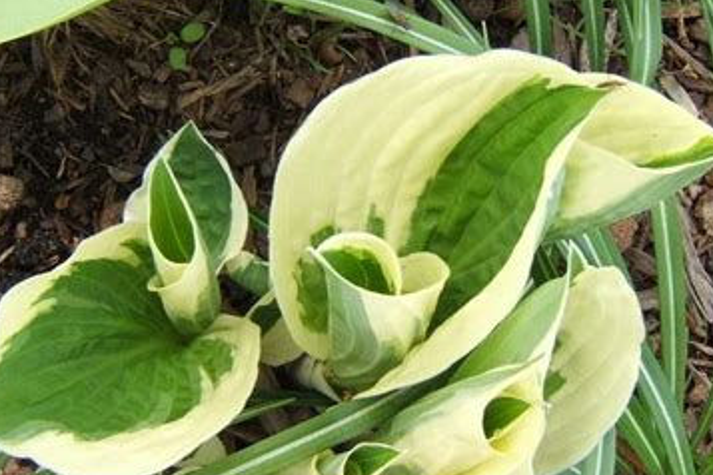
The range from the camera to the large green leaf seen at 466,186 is 58.1 cm.
